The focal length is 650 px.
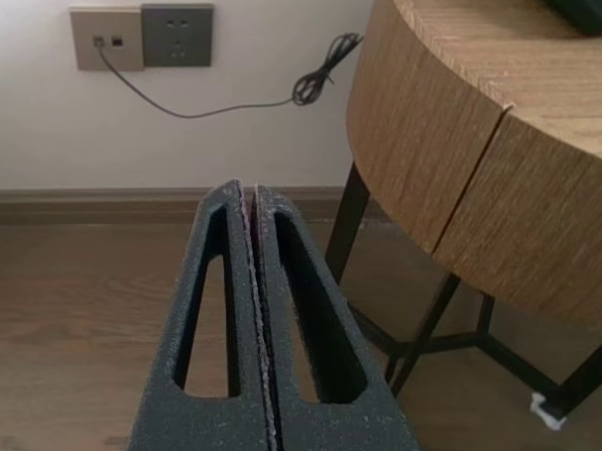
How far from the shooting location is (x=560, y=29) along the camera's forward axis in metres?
0.49

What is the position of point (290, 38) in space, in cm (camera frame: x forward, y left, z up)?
(81.0, 1.8, 23.4)

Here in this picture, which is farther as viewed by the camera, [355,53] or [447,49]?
[355,53]

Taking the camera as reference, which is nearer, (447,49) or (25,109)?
(447,49)

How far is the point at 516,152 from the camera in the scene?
0.42 m

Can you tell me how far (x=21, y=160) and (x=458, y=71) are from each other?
688 mm

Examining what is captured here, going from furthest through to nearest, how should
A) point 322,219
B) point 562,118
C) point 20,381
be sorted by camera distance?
point 322,219 > point 20,381 > point 562,118

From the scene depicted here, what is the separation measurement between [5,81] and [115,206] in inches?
10.89

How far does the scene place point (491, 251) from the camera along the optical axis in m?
0.48

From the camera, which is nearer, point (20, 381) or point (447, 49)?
point (447, 49)

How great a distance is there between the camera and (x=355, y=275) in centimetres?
104.0

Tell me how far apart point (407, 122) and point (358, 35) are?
0.31 metres

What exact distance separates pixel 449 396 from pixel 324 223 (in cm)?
34.1

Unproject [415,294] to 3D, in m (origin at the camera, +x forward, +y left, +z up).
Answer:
(1.026, -0.168, -0.107)

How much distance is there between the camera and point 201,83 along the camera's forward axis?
842 millimetres

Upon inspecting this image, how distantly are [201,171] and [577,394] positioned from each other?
584 millimetres

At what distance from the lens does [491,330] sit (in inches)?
38.89

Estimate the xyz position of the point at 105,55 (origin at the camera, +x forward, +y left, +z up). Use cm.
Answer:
(77.2, 24.5, 21.3)

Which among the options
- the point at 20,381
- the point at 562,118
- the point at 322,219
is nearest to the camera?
the point at 562,118

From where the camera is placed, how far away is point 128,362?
85.9cm

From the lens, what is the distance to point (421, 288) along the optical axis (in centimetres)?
103.4

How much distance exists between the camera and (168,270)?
979mm

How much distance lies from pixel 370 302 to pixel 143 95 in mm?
459
